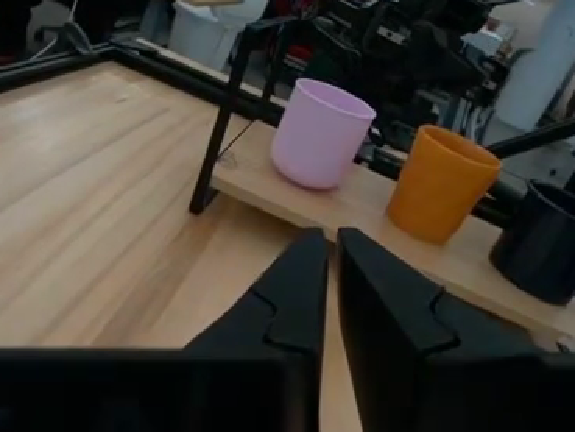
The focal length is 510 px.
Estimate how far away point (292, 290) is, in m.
0.074
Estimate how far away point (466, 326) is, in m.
0.064
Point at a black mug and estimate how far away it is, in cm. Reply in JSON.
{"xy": [560, 236], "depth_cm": 48.8}
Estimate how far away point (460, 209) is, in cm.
50.4
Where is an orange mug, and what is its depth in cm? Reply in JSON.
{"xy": [449, 173], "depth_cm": 48.1}
